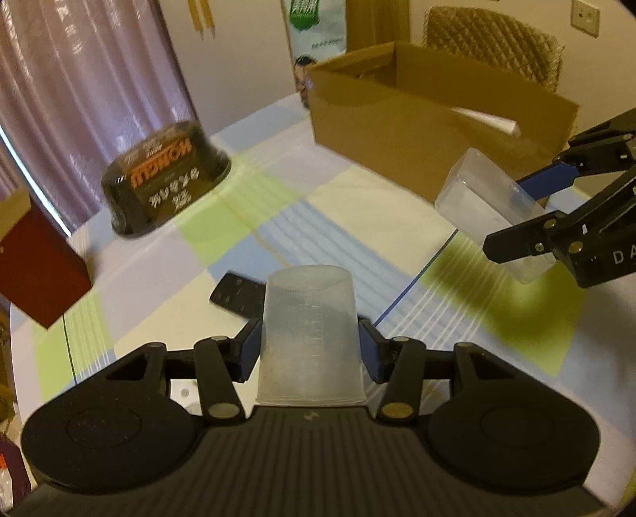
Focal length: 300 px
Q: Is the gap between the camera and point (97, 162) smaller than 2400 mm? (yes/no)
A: yes
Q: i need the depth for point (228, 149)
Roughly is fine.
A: 470 mm
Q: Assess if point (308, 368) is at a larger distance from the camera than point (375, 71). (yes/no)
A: no
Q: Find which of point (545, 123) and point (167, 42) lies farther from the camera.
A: point (167, 42)
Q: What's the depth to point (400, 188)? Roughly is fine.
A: 353 mm
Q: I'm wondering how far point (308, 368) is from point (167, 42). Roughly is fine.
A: 1349 mm
